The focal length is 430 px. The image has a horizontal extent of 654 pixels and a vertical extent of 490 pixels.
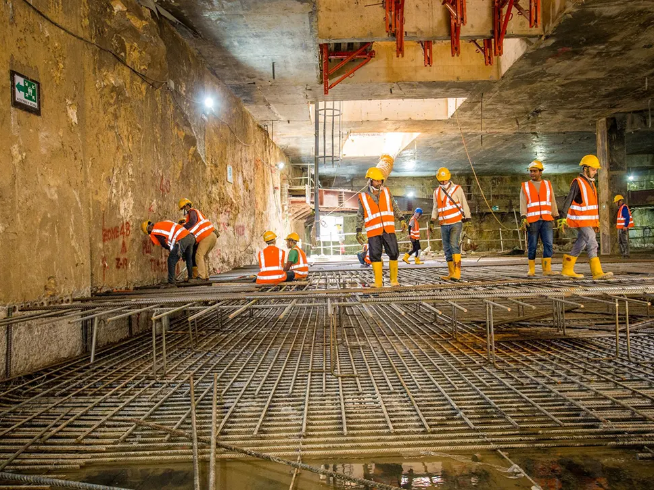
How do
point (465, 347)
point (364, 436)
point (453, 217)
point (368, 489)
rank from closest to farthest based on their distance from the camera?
point (368, 489) < point (364, 436) < point (465, 347) < point (453, 217)

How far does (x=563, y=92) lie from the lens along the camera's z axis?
39.1ft

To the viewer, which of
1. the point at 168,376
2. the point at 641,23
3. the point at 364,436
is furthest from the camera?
the point at 641,23

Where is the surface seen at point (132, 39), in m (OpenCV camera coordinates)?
(-2.94, -3.12, 6.58)

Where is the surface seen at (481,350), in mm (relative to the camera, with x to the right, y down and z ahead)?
(1722, 1176, 4714)

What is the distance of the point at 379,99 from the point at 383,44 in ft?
5.64

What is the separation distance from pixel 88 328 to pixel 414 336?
157 inches

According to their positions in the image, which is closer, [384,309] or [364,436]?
[364,436]

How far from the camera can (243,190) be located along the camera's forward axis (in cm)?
1237

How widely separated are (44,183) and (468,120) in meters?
13.3

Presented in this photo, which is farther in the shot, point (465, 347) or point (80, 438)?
point (465, 347)

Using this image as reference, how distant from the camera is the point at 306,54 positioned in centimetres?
925

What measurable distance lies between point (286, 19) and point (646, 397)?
25.3 feet

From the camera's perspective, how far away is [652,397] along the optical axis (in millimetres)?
2952

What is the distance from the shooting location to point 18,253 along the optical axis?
170 inches

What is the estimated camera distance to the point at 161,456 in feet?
8.24

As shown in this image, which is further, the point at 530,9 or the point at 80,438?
the point at 530,9

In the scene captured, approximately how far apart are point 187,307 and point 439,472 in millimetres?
2840

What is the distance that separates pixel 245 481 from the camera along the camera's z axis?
2272 mm

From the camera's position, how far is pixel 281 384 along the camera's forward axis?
12.5 feet

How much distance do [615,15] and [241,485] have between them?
961 centimetres

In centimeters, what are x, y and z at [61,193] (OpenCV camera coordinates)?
(-298, -58, 492)

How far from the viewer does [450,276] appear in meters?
6.92
